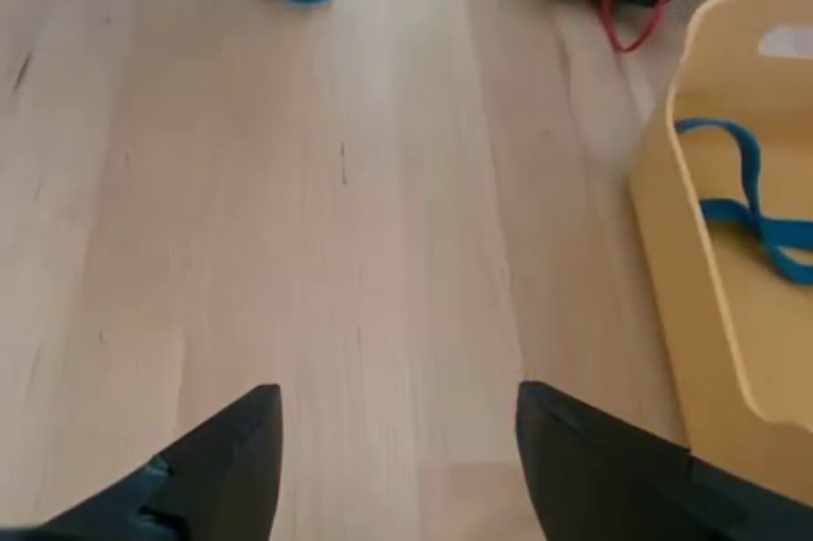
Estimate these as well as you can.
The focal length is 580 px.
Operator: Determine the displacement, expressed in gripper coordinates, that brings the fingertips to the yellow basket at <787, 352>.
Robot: right 18.3 cm, down 4.5 cm and forward 13.0 cm
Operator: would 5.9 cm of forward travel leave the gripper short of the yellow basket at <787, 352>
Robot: yep
